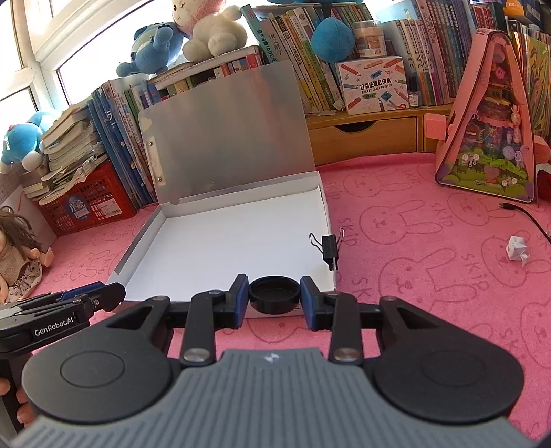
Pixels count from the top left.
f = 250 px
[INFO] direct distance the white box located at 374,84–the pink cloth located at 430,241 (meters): 0.278
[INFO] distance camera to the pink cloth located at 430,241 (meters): 0.264
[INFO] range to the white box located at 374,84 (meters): 0.371
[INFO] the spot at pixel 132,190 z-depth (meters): 0.511
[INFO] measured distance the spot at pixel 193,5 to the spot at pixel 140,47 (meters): 0.140
